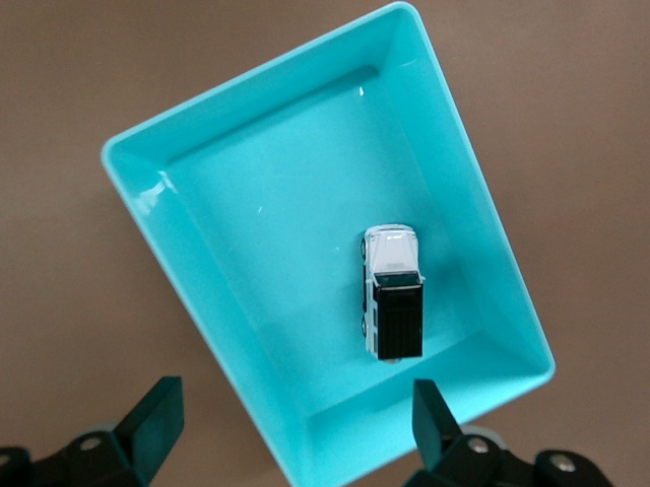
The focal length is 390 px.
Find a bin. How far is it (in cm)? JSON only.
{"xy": [152, 172], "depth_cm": 34.1}
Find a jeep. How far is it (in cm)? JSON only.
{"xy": [391, 294], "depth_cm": 35.5}
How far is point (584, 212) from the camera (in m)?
0.42
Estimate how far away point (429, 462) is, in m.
0.12
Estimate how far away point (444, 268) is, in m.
0.41
